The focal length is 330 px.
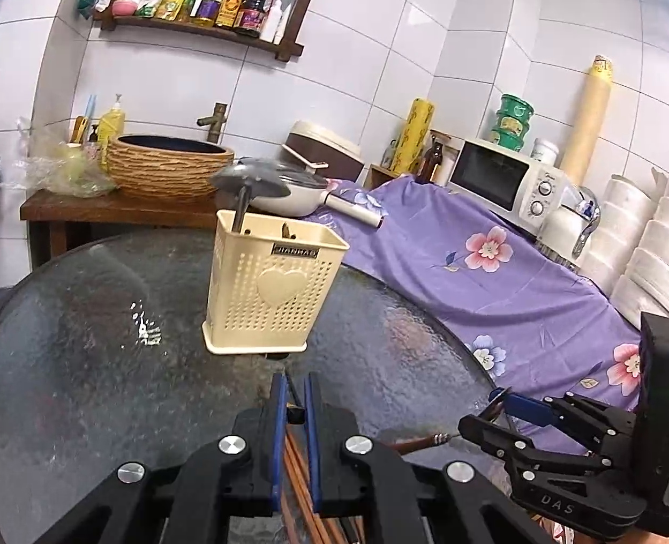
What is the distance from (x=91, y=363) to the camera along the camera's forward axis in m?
0.28

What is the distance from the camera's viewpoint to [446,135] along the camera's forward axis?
1.31 meters

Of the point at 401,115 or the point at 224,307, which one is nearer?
the point at 224,307

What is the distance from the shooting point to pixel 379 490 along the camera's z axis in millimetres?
60

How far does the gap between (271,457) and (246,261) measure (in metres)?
0.27

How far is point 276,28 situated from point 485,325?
3.922 feet

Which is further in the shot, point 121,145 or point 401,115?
point 401,115

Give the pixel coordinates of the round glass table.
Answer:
(84, 343)

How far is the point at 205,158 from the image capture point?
762mm

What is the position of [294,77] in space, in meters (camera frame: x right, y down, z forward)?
(-0.136, -0.780, 1.145)

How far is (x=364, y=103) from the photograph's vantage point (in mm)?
1342

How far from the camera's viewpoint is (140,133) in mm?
964

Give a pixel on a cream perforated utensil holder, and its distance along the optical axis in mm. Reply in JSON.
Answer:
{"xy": [275, 290], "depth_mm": 361}

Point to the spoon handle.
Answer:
(416, 442)

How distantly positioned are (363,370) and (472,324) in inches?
20.87

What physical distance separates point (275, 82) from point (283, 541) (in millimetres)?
1346

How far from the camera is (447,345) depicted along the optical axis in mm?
594

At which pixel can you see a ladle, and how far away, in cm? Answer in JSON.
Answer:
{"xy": [245, 180], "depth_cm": 23.4}

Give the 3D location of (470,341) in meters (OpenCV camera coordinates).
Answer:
(0.380, 0.185, 0.844)

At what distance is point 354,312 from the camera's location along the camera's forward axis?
58.6 cm

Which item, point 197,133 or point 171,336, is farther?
point 197,133
